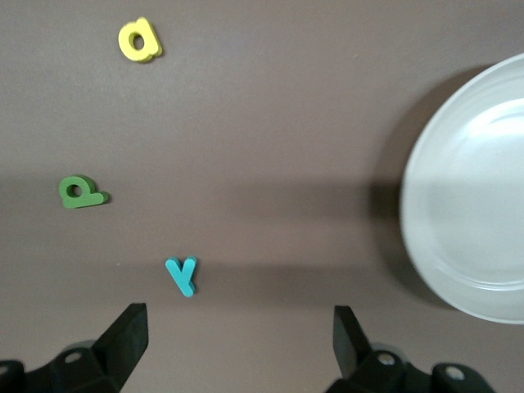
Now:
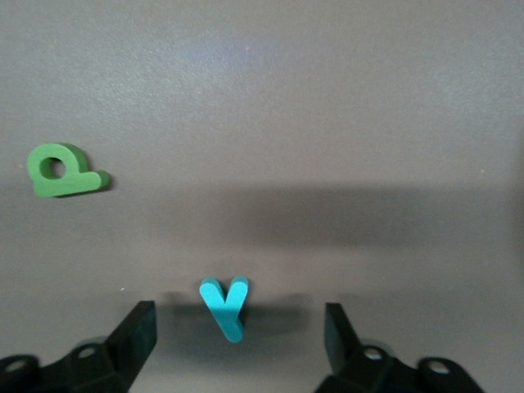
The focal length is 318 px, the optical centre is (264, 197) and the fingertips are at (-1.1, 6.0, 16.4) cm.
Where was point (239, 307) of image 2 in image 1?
[190, 275]
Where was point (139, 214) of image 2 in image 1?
[128, 217]
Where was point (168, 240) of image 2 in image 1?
[146, 233]
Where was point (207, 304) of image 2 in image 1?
[170, 273]
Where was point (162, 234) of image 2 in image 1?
[142, 229]
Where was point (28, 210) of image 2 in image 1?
[59, 215]
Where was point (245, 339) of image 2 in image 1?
[195, 293]
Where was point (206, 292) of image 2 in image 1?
[169, 266]
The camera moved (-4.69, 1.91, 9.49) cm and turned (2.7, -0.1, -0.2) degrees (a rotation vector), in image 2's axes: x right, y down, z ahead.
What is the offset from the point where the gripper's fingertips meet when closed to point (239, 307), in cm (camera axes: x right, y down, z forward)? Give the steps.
Same point in image 1: (190, 275)
Lens distortion: small
Corrected for the turn = (190, 275) rotated by (-2.7, 0.1, 0.2) degrees = (189, 291)
Disparity in x = 189 - 239 = -50 px
Pixels from centre = 189 - 264 = -75 px
Depth = (focal length · move right - pixels from centre · move ahead) / disparity = (318 · (-4.69) - (-75) · 9.49) / (-50) = (-1491.42 - (-711.75)) / (-50) = -779.67 / (-50) = 15.6 cm
Right of the camera = (x - centre x) · depth / focal length = (239 - 264) · 15.6 / 318 = -1.2 cm
Down from the camera = (y - centre y) · depth / focal length = (307 - 197) · 15.6 / 318 = 5.4 cm
From the fingertips = (right, down, depth) - fingertips = (-1.2, 5.4, 15.6) - (-1.1, 6.0, 16.4) = (-0.1, -0.6, -0.8) cm
Would the fingertips close on that exact spot? yes
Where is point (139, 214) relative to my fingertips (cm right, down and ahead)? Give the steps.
Same point in image 1: (128, 217)
Lens distortion: small, but the shift is too small to rely on once the turn is undone
Estimated depth ≈ 15.6 cm
Right of the camera = (x - centre x) · depth / focal length = (139 - 264) · 15.6 / 318 = -6.1 cm
Down from the camera = (y - centre y) · depth / focal length = (214 - 197) · 15.6 / 318 = 0.8 cm
From the fingertips = (right, down, depth) - fingertips = (-6.1, 0.8, 15.6) - (-1.1, 6.0, 16.4) = (-5.0, -5.2, -0.8) cm
Would the fingertips close on that exact spot? no
